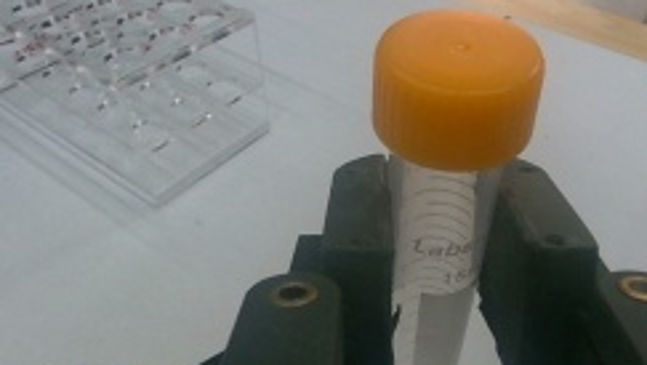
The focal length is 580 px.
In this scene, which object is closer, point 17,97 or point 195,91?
point 195,91

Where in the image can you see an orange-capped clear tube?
(443, 198)

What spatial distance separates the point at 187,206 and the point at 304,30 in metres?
0.182

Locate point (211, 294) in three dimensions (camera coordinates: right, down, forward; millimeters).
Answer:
(-48, 49, 257)

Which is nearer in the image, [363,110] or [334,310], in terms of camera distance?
[334,310]

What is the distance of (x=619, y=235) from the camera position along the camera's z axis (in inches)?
10.60

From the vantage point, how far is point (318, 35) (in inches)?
16.39

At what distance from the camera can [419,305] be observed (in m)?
0.091

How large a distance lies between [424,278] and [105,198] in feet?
0.819

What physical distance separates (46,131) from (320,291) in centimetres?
31.4

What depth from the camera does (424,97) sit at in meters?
0.060

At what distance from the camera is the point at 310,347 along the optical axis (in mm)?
64

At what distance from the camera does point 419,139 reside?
6.4cm

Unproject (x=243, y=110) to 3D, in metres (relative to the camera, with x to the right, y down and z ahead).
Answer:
(-0.045, -0.041, 0.343)

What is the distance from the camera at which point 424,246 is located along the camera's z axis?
83mm

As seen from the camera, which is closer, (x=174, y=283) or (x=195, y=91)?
(x=174, y=283)

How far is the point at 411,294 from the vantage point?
90 millimetres

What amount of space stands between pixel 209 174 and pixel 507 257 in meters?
0.249
